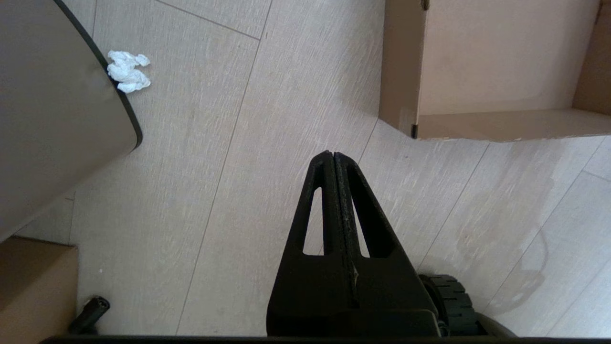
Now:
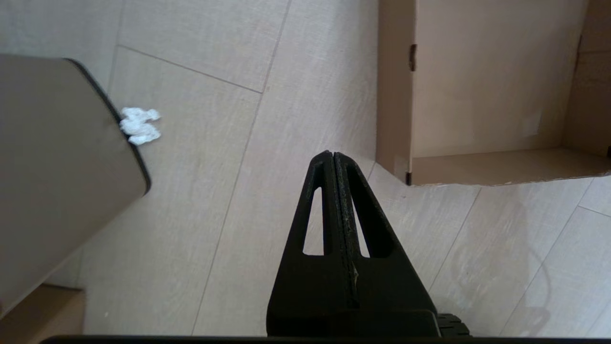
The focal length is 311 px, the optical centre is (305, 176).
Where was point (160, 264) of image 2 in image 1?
[154, 222]
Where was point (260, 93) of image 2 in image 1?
[258, 40]
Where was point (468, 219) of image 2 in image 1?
[470, 181]
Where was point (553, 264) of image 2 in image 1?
[551, 229]
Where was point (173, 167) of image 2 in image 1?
[165, 119]
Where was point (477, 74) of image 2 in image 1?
[490, 24]
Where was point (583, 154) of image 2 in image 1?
[595, 113]
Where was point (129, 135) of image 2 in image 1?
[117, 82]
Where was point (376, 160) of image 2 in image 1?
[379, 117]
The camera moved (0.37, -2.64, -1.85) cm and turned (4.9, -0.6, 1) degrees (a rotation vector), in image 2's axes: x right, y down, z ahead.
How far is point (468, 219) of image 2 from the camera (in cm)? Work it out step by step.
Match in image 1: (470, 181)
Lens distortion: small
Without the rotation = (470, 181) rotated by (-4.9, 0.6, -1) degrees = (475, 205)
Disparity in y = 205 - 219 = -14 px
Pixels from centre = 205 - 176 = 29 px
Depth = (focal length × move down - pixels from centre × move ahead) / disparity = (311 × (-2.64) - 29 × (-1.85)) / (-14) = (-821.04 - (-53.65)) / (-14) = -767.39 / (-14) = 54.8 cm
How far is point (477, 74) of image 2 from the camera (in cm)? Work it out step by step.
Match in image 1: (490, 24)
Lens distortion: small
Without the rotation = (490, 24) rotated by (-4.9, 0.6, -1) degrees = (485, 52)
Disparity in y = 52 - 74 = -22 px
Pixels from centre = 52 - 176 = -124 px
Depth = (focal length × move down - pixels from centre × move ahead) / disparity = (311 × (-2.64) - (-124) × (-1.85)) / (-22) = (-821.04 - 229.4) / (-22) = -1050.44 / (-22) = 47.7 cm
